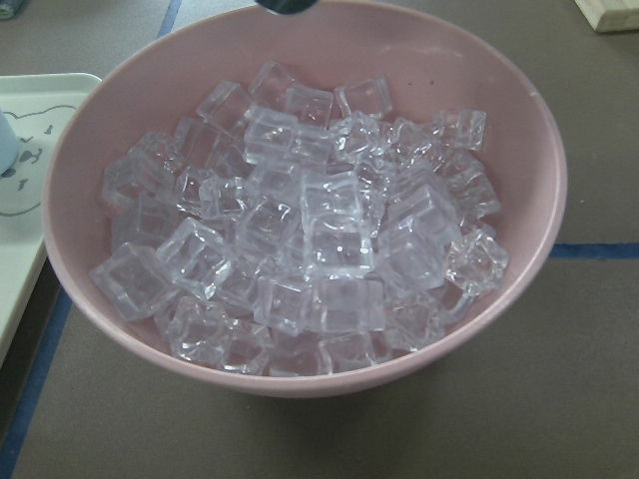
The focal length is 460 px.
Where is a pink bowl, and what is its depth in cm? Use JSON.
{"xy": [437, 67], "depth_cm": 23.1}
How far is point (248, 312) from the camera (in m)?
0.182
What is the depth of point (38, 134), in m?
0.337
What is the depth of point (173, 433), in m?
0.217
